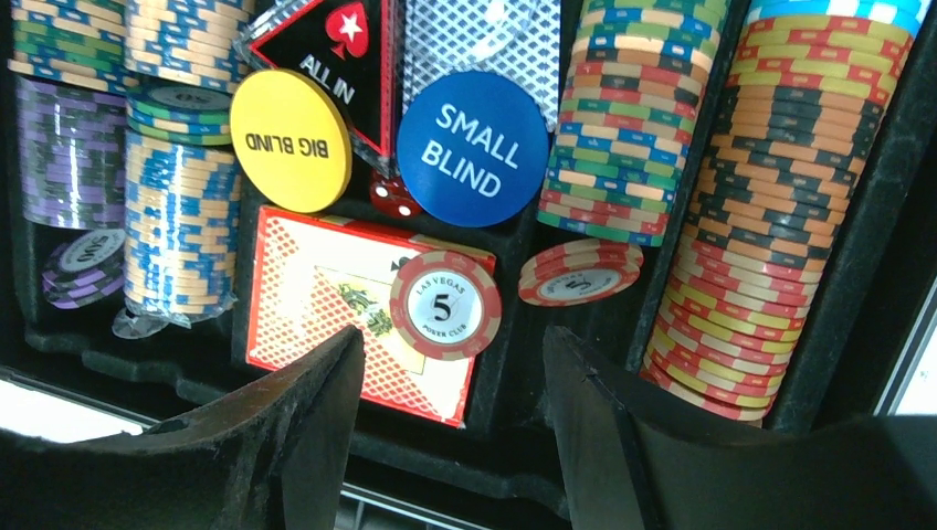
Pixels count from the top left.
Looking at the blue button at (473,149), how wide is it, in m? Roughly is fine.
About 0.05 m across.
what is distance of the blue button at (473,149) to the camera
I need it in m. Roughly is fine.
Estimated at 0.15 m.
